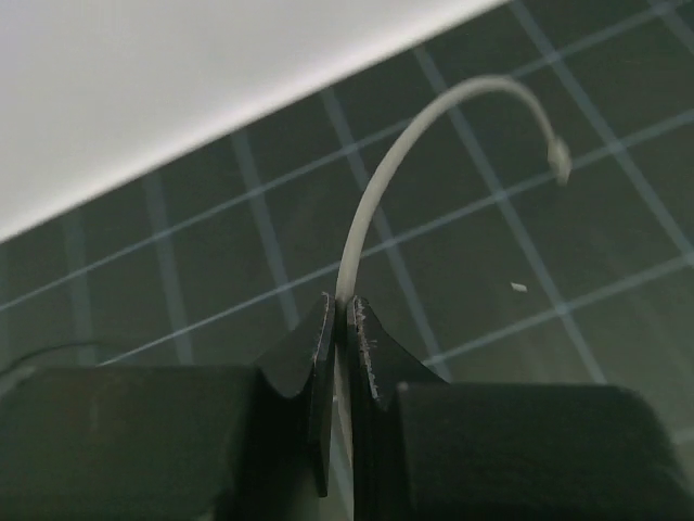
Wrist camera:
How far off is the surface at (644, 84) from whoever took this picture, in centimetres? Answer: 37.7 centimetres
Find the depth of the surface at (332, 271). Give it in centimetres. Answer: 38.9 centimetres
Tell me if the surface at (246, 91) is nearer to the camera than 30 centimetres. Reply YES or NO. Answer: NO
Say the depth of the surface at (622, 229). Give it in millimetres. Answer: 343 millimetres
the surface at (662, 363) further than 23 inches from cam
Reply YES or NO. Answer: NO
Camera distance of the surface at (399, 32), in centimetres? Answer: 43.3 centimetres
